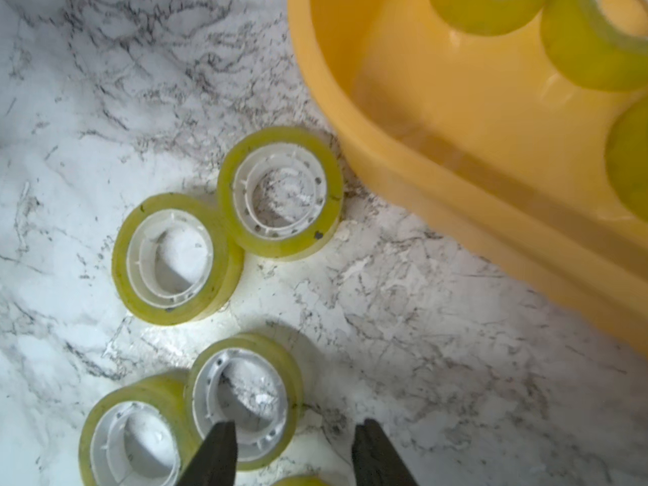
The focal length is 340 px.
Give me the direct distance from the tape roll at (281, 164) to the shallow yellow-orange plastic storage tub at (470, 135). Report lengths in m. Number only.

0.076

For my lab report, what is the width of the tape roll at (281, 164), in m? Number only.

0.048

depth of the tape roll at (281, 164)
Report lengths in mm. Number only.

140

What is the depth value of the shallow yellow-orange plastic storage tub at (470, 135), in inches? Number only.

5.3

